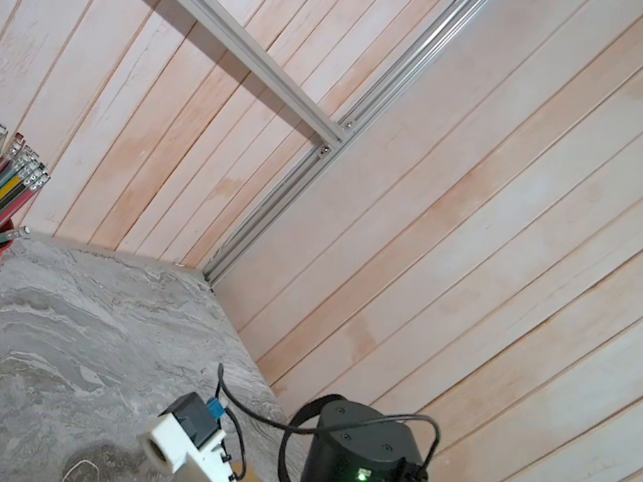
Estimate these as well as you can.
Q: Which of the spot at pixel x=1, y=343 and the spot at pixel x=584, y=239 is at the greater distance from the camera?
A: Probably the spot at pixel x=584, y=239.
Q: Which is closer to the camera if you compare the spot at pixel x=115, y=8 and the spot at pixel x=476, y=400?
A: The spot at pixel x=115, y=8 is nearer the lens.
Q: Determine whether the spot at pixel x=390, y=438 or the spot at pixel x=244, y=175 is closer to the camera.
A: The spot at pixel x=390, y=438 is in front.
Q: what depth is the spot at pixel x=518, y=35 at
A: 0.918 meters, roughly.
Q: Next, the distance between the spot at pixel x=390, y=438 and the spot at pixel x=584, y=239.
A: That's roughly 0.610 meters.
